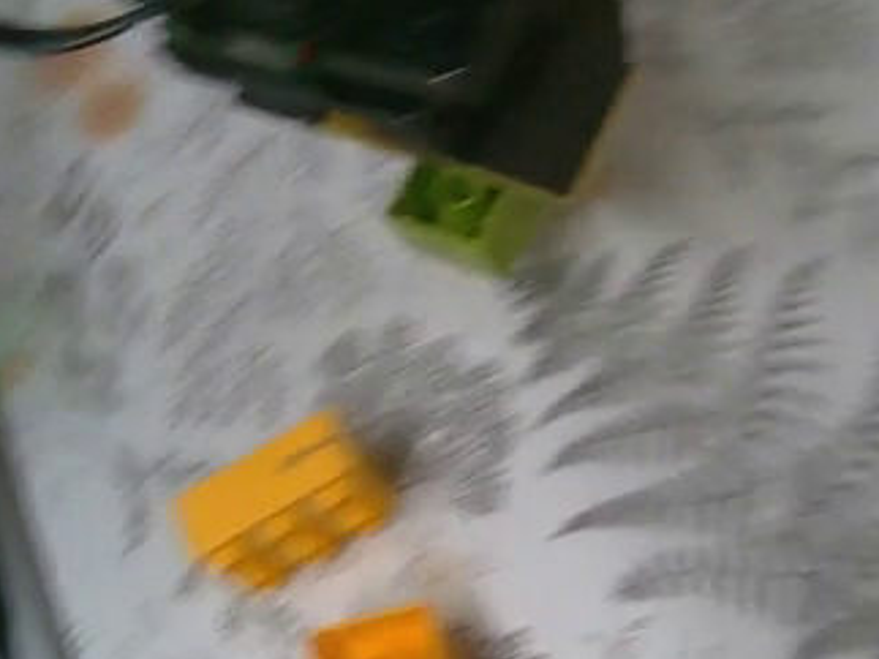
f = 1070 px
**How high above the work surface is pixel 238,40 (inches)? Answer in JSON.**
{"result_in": 4.7}

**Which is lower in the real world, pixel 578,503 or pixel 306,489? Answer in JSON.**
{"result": "pixel 578,503"}

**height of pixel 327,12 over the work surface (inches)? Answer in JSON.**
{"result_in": 5.0}

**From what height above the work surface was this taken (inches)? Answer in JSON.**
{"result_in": 10.2}

